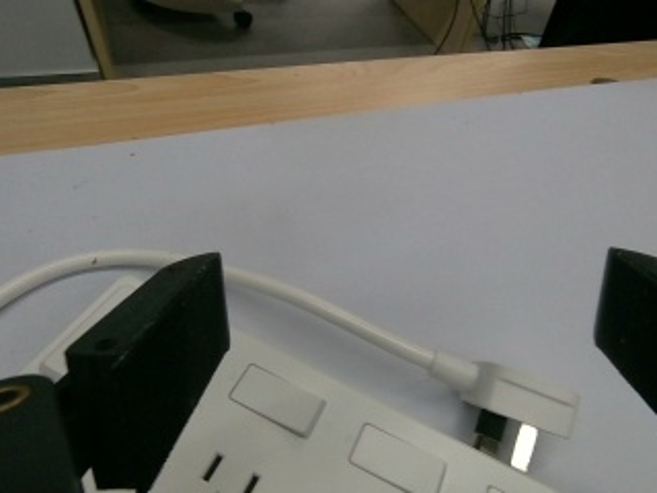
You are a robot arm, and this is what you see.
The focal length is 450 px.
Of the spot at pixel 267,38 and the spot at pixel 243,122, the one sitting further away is the spot at pixel 267,38.
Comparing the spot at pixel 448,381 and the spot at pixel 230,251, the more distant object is the spot at pixel 230,251.
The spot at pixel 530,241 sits 24.3cm from the camera.
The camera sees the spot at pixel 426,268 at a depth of 22.4cm.
